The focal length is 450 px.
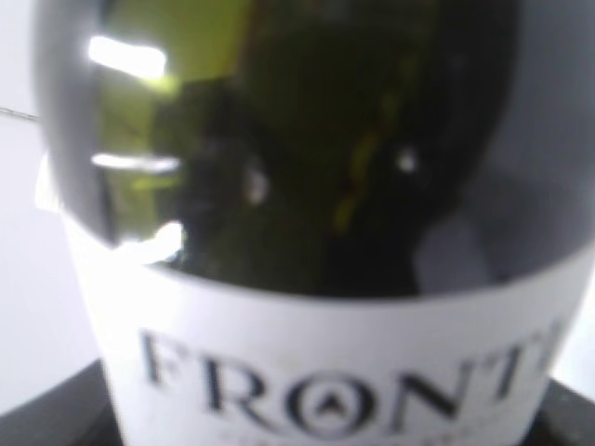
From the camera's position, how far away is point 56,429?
2.48 inches

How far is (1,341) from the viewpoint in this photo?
0.380 m

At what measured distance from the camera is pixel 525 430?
0.066 metres

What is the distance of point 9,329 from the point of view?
0.379m

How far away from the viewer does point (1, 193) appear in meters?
0.369

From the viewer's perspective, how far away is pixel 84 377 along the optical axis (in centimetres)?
7.9
